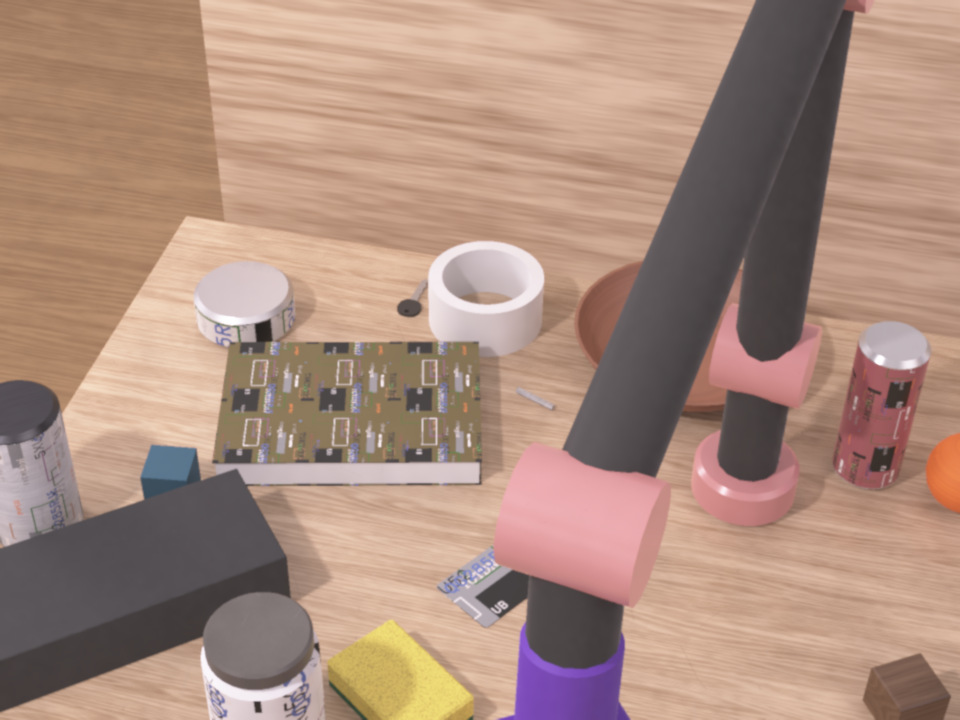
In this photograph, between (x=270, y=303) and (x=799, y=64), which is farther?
(x=270, y=303)

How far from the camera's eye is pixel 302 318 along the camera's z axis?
4.669 feet

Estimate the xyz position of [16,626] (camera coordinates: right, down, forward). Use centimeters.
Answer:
(-31.2, 17.9, 109.9)

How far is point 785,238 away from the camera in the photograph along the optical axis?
3.475 feet

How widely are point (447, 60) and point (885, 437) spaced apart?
1.752ft

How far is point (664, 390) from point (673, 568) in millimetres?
466

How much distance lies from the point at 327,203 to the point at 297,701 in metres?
0.722

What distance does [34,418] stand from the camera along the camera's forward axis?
1149 millimetres

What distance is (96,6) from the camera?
3.510 m

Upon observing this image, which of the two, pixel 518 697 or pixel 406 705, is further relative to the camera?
pixel 406 705

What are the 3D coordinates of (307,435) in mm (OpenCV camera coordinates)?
(-135, 59, 1277)

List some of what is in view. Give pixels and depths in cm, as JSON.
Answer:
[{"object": "block", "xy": [169, 469], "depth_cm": 123.4}]

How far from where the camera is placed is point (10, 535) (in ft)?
3.938

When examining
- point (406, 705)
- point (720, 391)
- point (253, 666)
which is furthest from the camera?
point (720, 391)

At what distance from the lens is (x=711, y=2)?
1.385 m

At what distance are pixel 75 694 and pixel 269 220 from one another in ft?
2.153

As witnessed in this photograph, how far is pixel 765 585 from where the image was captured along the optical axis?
1.202 metres

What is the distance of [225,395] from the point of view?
1310 millimetres
